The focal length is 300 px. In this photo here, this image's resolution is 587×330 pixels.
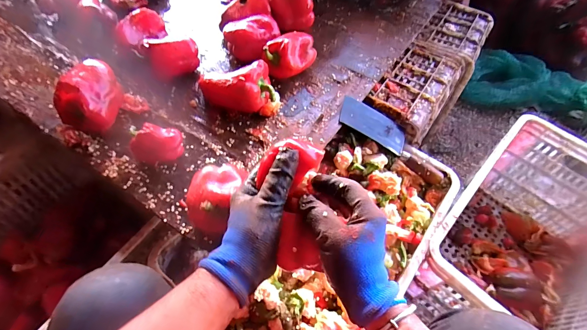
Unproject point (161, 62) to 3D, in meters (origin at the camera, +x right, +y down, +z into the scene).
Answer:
(-0.252, -0.196, 0.581)

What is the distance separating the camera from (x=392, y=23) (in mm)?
825

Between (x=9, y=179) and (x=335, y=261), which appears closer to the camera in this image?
(x=335, y=261)

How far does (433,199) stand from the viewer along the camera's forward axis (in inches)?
24.54

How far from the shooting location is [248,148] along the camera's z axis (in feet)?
1.736

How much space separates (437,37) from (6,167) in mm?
1054

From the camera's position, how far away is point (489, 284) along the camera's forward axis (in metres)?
0.742

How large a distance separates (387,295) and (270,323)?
0.218 meters

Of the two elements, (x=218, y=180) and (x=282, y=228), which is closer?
(x=282, y=228)

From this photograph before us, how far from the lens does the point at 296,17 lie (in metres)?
0.714

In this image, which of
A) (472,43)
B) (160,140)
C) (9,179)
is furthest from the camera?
(472,43)

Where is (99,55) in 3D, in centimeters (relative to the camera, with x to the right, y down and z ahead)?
(-42.3, -23.8, 66.1)

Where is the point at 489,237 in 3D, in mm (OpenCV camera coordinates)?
(548, 203, 848)

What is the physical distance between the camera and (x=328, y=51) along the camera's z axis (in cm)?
71.9

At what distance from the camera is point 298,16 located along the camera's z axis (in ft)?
2.342

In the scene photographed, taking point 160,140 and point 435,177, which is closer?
point 160,140

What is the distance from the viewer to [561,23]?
125.8 cm

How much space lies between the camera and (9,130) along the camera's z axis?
0.625m

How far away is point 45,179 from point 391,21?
928 mm

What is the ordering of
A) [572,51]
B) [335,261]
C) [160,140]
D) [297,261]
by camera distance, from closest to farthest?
[335,261]
[297,261]
[160,140]
[572,51]

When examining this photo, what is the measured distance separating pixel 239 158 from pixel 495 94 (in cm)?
110.8

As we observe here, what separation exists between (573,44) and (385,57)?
1102 mm

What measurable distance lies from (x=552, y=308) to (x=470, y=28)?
760mm
